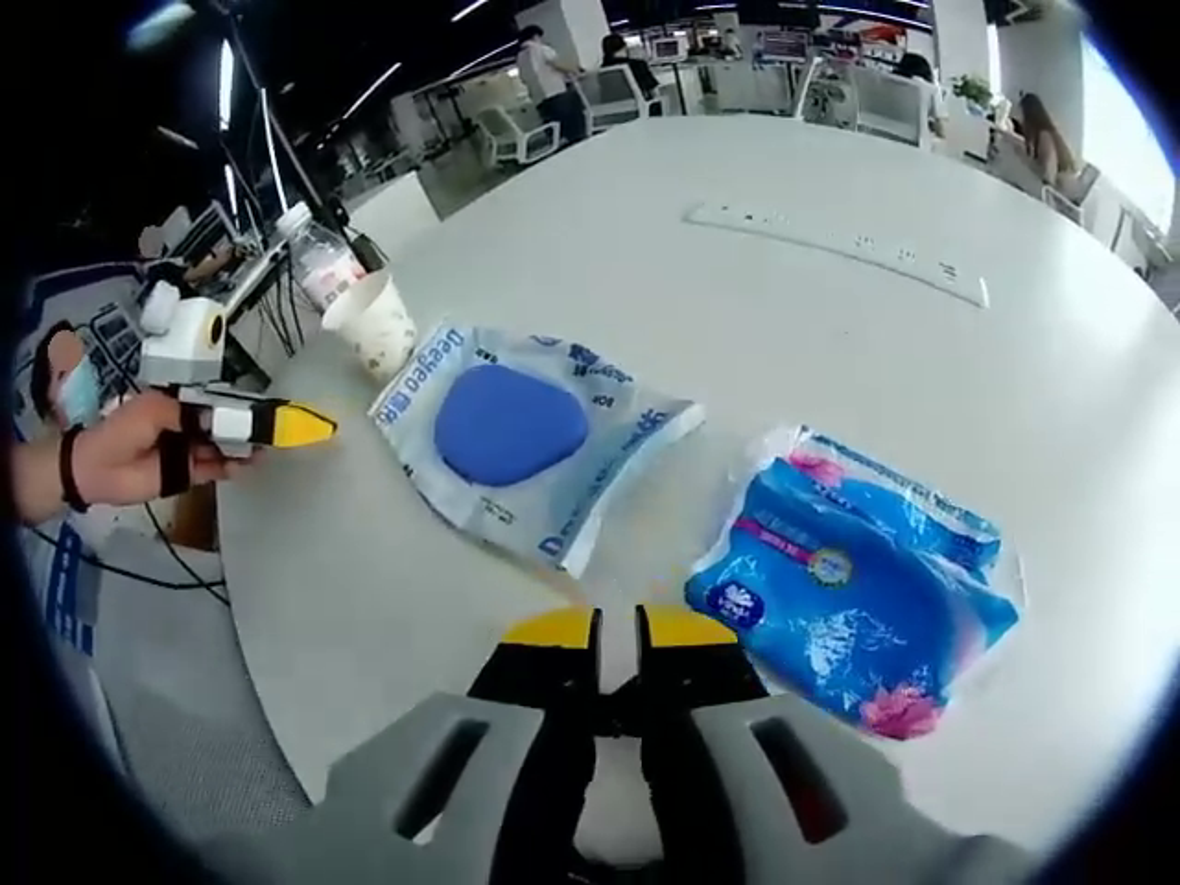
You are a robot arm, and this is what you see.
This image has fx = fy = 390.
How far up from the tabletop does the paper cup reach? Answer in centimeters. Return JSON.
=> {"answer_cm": 7.9}
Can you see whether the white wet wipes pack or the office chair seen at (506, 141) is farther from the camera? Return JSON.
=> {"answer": "office chair"}
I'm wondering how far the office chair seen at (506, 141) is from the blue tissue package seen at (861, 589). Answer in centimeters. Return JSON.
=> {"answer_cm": 338.3}
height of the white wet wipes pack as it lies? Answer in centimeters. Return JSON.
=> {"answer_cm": 2.9}
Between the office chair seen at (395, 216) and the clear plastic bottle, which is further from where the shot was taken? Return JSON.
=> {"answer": "office chair"}
